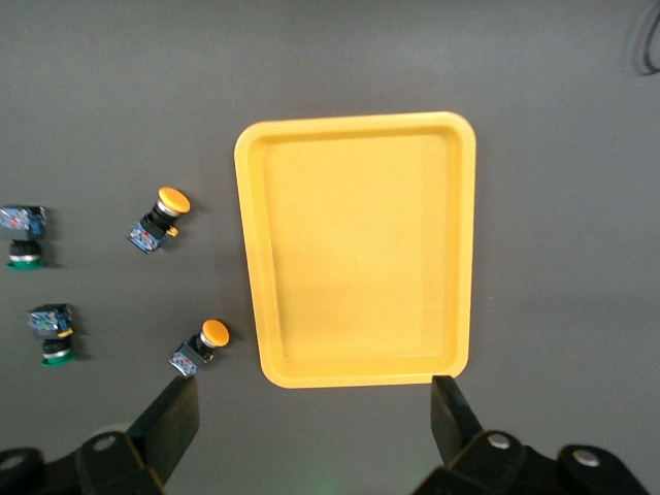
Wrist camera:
Relative to the point at (430,480), how far back does the point at (201,127) sit? Use centimetres. Use a full sentence. Answer: The camera's distance to the point at (201,127) is greater than its distance to the point at (430,480) by 37.7cm.
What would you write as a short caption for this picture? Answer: An empty tray and four small gadgets wait on a grey surface.
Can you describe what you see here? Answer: I see a yellow tray on a plain grey surface, with four small objects with orange or green ends lying to its left and black gripper parts along the bottom edge.
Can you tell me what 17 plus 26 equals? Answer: 17 plus 26 equals 43.
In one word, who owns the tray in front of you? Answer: Unknown
